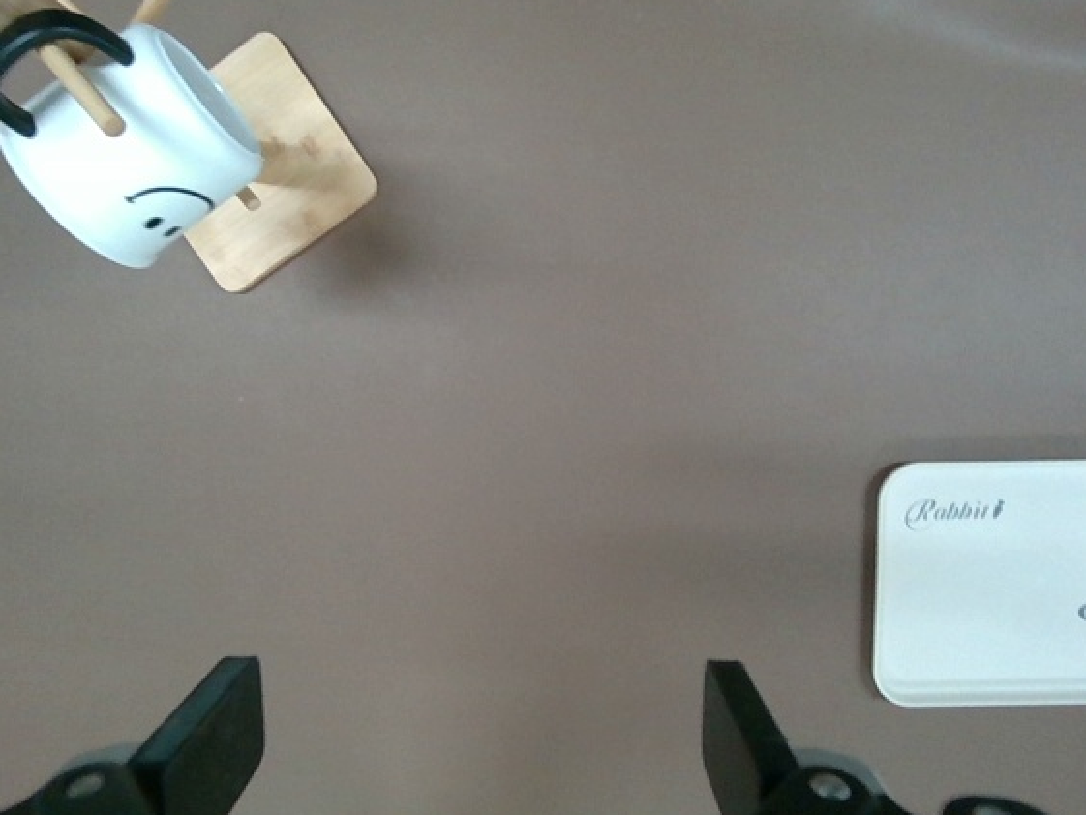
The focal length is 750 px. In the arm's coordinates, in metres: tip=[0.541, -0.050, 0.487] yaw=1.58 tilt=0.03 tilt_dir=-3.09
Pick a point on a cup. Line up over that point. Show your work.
Cup: at (126, 190)
Spot straight below the gripper: (521, 456)
Offset right in the image ≈ -0.179 m
Offset up in the image ≈ 0.163 m
Image right, in the arm's axes = (cos(yaw), sin(yaw)) = (cos(1.58), sin(1.58)) = (-0.009, 1.000)
Image up, in the arm's axes = (-sin(yaw), cos(yaw)) = (-1.000, -0.009)
Move = offset right × image right + offset up × image up = -0.179 × (-0.009, 1.000) + 0.163 × (-1.000, -0.009) = (-0.161, -0.180) m
Goal = tip + move = (0.541, -0.050) + (-0.161, -0.180) = (0.380, -0.230) m
Length of the move = √((-0.161)² + (-0.180)²) = 0.241 m
Lined up before moving (within 0.02 m)? 0.241 ≥ 0.02, so no
